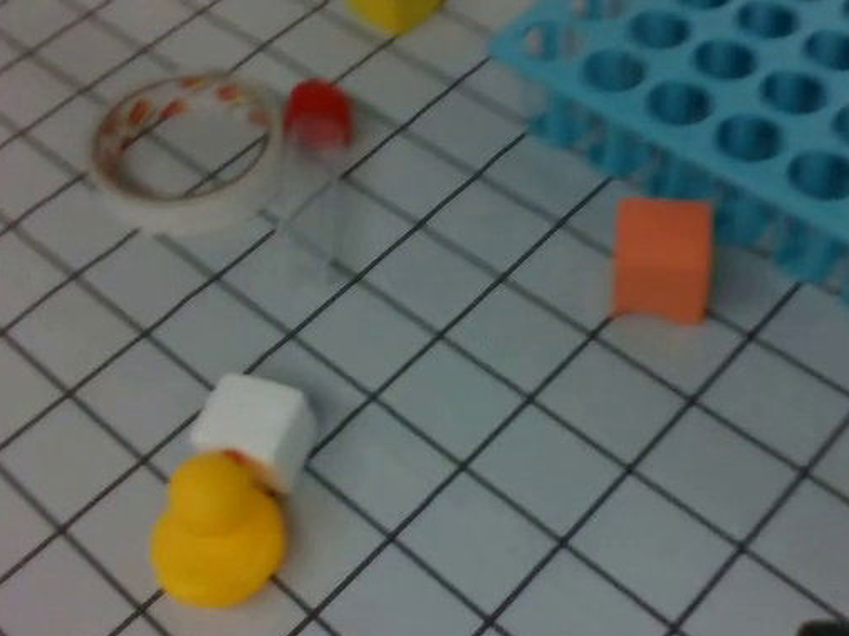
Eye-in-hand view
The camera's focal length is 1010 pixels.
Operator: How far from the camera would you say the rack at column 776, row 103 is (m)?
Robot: The rack at column 776, row 103 sits about 0.447 metres away.
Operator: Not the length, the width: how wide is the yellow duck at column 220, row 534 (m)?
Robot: My estimate is 0.045 metres.
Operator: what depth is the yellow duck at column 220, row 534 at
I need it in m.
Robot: 0.356 metres or so.
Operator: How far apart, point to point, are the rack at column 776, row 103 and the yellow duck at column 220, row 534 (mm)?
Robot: About 300 millimetres.
